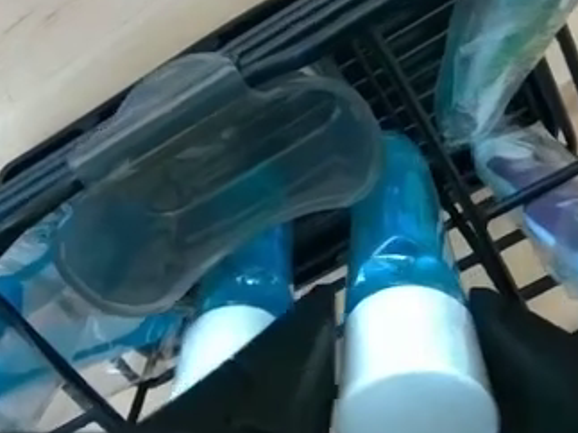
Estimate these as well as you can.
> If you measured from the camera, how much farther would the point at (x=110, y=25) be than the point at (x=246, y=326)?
~69 mm
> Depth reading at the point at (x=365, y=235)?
~109 mm
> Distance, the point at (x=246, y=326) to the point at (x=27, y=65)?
~120 mm
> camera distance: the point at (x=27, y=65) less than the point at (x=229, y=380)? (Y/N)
N
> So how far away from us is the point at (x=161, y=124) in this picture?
~96 mm
